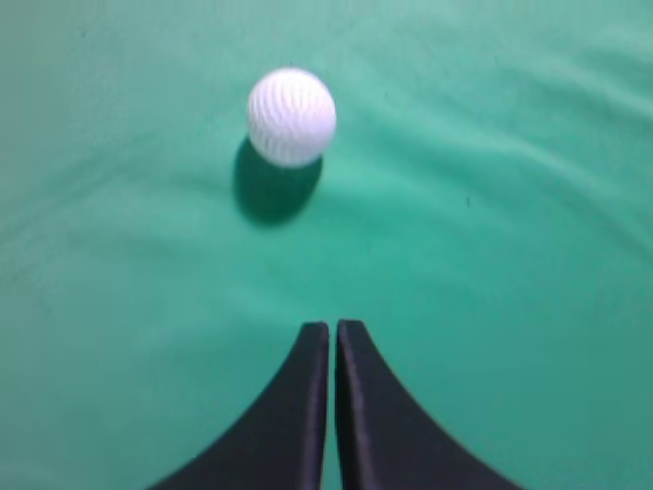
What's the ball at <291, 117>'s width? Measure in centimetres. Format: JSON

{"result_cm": 3.7}

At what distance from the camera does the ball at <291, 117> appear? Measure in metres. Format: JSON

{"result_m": 0.208}

